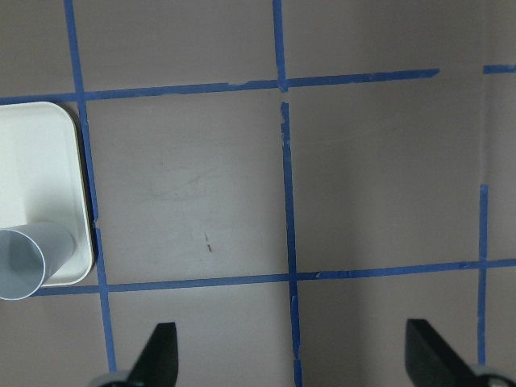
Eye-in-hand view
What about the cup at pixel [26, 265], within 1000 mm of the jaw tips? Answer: Yes.
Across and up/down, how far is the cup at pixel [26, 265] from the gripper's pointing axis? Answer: Left by 292 mm, down by 58 mm.
